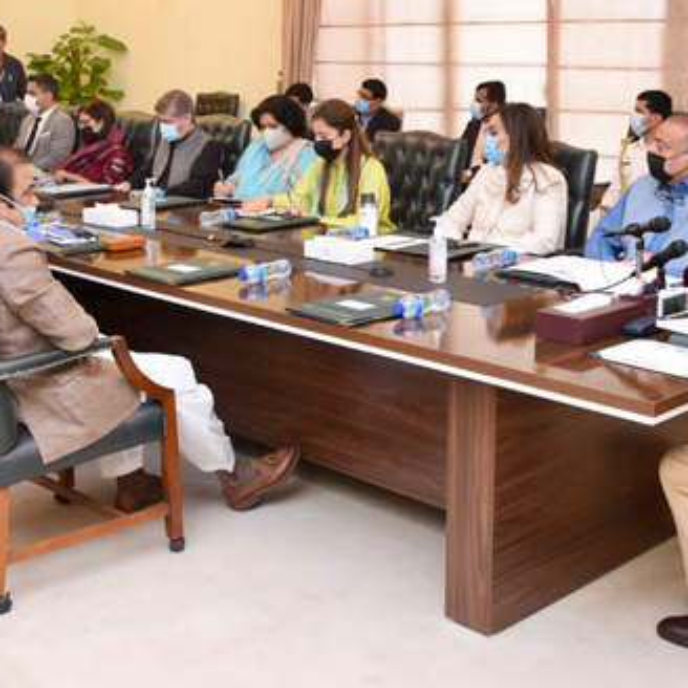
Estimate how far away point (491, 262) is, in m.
3.928
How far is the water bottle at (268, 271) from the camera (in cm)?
366.6
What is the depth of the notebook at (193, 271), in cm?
377.3
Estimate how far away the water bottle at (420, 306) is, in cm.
320.5
